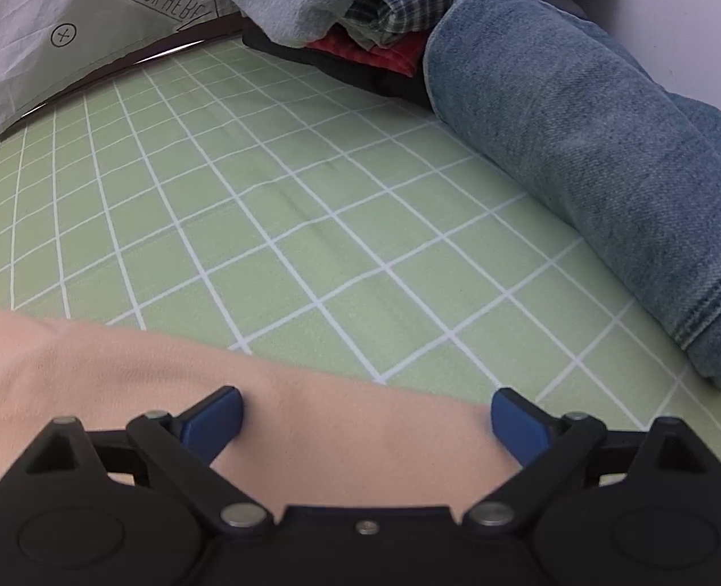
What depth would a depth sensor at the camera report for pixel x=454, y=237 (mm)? 215
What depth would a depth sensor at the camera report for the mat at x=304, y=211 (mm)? 227
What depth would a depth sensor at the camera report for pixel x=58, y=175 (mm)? 261
